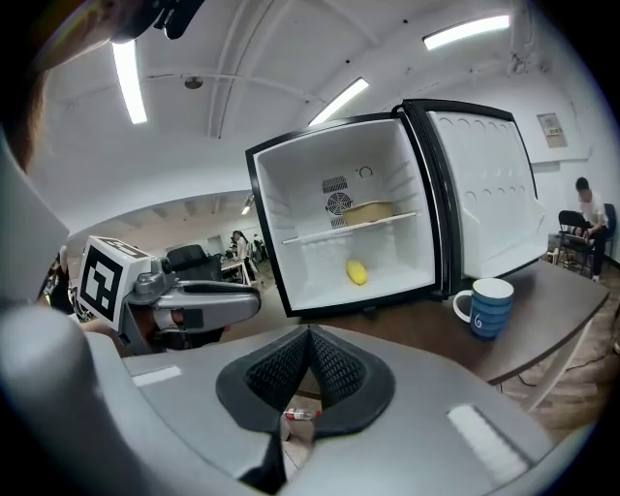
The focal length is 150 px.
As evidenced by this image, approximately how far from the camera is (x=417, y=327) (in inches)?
9.61

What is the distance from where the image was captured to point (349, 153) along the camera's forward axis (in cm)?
41.3

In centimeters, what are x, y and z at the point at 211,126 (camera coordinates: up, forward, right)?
(241.4, 206.1, -193.8)

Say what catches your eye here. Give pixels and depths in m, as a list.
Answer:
- container (373, 212): 0.341 m

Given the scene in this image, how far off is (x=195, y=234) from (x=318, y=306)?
5206 millimetres

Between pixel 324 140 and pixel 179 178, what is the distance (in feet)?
11.41

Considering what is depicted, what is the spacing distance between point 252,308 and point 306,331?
0.07m

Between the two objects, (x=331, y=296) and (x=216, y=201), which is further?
(x=216, y=201)

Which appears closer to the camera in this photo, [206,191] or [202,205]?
[206,191]

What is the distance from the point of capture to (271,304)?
0.56 meters

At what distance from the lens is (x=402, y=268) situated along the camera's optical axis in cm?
42.5

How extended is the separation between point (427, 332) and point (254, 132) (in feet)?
13.30

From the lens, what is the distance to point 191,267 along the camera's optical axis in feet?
3.31

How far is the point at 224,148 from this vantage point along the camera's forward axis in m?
2.58

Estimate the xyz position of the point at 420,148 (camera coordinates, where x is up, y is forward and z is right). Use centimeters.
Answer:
(23.0, 25.0, 25.4)

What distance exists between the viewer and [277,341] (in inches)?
3.07

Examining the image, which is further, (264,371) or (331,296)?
(331,296)

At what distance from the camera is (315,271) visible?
57.1 centimetres
